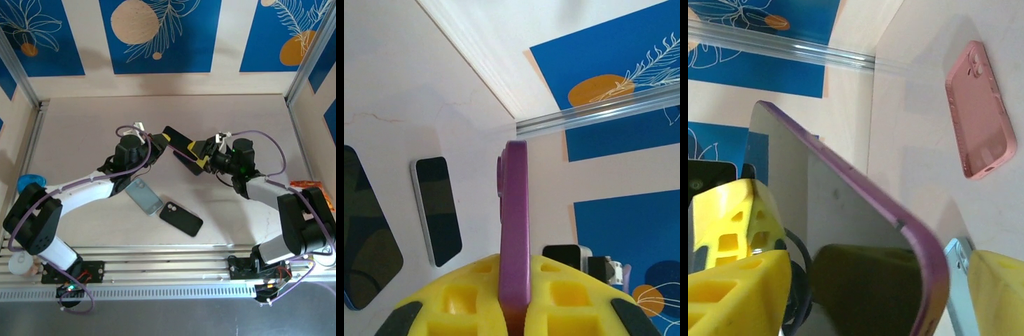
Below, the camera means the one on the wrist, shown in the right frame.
[request] For the next grasp on the pink phone case @ (x=981, y=112), shift left or shift right?
A: right B: left
[reply] A
[request] What's the forward offset of the pink phone case @ (x=981, y=112) from the fingertips along the tool axis?
A: 23.9 inches B: 38.8 inches C: 9.1 inches D: 14.8 inches
[reply] C
